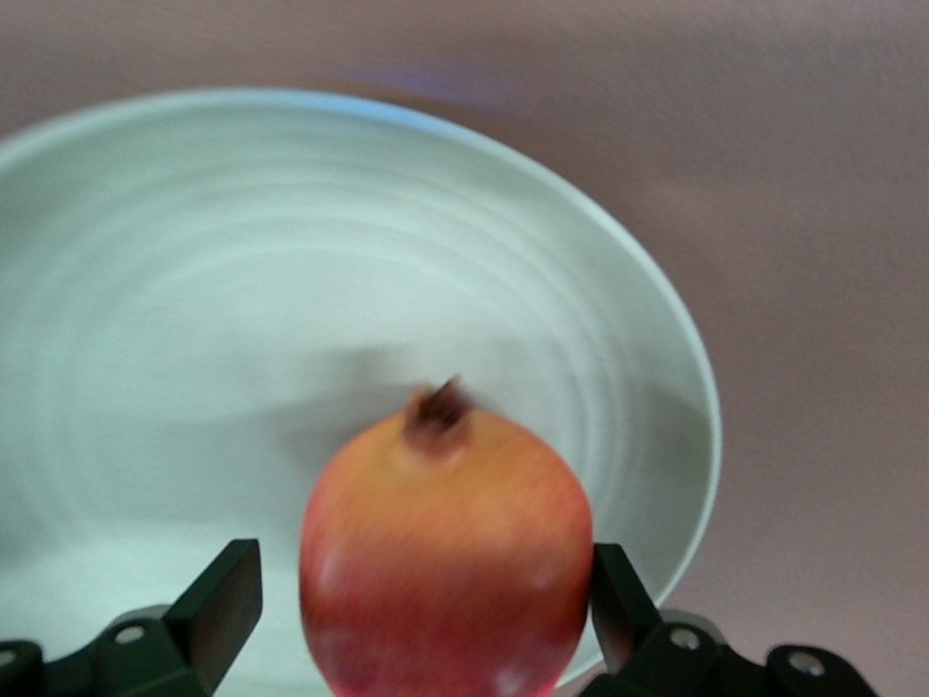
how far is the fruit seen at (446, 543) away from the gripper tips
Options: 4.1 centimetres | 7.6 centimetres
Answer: 4.1 centimetres
